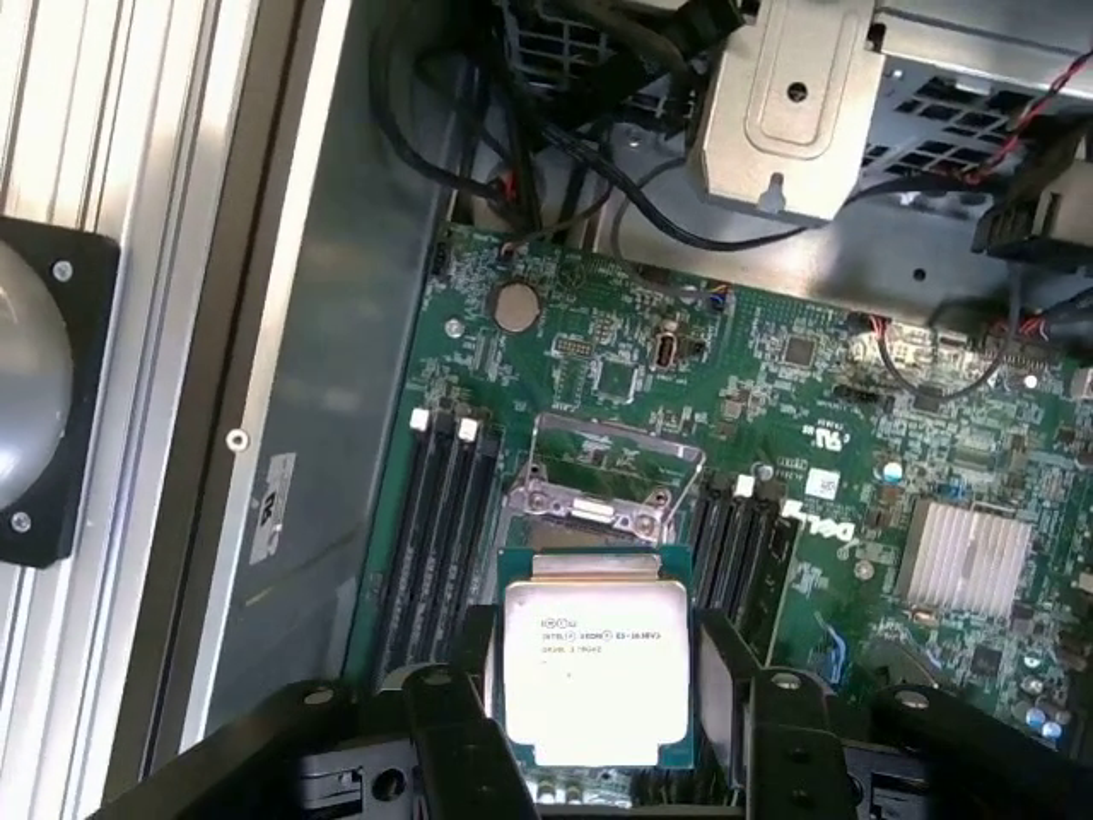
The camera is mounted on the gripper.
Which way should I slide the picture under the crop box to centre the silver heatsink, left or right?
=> Left.
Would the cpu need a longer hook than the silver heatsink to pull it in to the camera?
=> No.
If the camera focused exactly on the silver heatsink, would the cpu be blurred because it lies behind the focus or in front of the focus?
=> In front of the focus.
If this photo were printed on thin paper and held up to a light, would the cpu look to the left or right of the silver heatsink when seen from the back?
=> Right.
